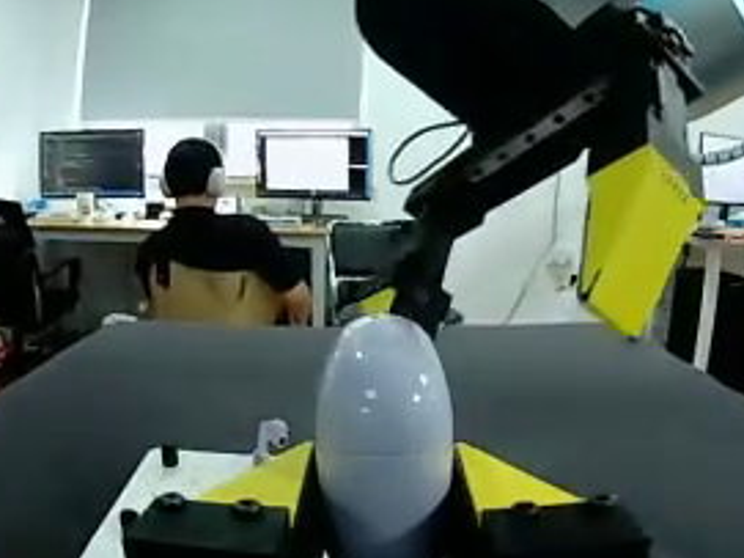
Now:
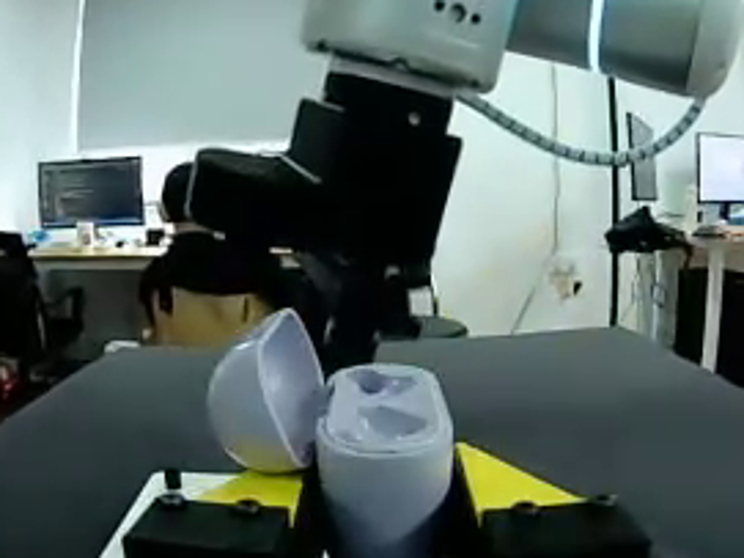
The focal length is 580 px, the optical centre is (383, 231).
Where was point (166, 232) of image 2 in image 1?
[166, 205]
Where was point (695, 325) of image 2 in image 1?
[689, 325]
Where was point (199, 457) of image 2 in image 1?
[196, 435]
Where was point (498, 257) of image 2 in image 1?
[494, 245]
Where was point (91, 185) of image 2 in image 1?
[93, 156]
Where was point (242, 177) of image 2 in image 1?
moved
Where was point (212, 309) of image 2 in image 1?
[209, 284]
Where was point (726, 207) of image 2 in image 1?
[725, 209]
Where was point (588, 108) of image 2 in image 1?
hidden
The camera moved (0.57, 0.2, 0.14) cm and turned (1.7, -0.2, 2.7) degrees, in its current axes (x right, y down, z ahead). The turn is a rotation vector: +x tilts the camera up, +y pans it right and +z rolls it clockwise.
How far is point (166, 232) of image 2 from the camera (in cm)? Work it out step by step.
In image 1: (166, 205)
Lens distortion: too large to triangulate
Depth ≈ 259.1 cm
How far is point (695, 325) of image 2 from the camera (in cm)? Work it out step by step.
In image 1: (689, 325)
Lens distortion: too large to triangulate
Depth ≈ 225.9 cm
